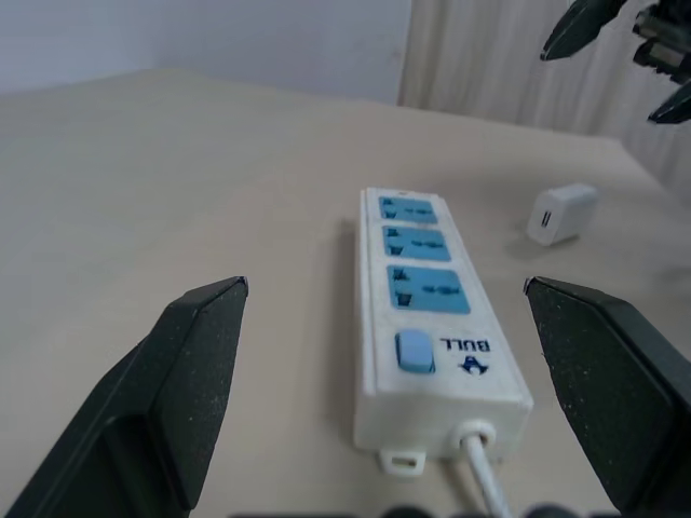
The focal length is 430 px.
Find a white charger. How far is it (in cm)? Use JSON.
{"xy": [560, 212], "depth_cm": 28.9}
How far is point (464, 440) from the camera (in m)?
0.143
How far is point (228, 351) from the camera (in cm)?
9.1
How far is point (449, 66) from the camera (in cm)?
94.5
